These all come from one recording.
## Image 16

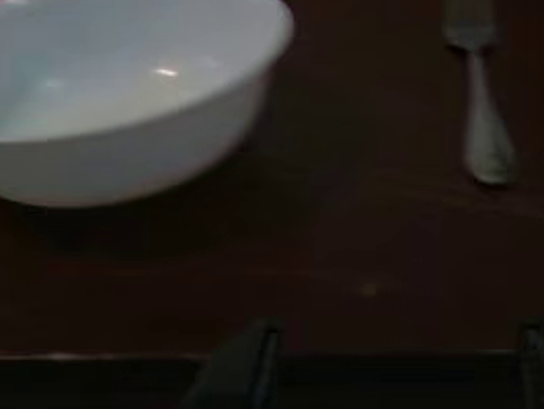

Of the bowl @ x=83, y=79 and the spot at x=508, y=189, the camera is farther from the bowl @ x=83, y=79.
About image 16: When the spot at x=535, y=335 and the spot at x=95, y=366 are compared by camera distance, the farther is the spot at x=95, y=366.
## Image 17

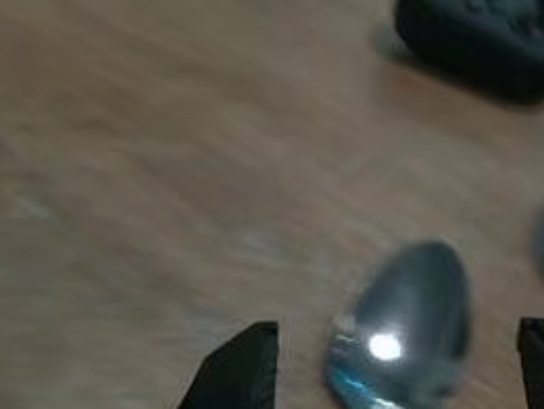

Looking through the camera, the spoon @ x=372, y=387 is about 25.3 centimetres away.
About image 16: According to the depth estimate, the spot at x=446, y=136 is 33.5 centimetres from the camera.
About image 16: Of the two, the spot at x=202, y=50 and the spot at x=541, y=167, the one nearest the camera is the spot at x=541, y=167.
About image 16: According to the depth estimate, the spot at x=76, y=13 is 37.3 centimetres from the camera.
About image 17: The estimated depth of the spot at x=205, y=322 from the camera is 27.7 centimetres.
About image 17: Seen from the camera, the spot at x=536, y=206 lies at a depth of 35.2 centimetres.
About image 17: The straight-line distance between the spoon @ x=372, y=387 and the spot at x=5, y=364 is 11.0 centimetres.
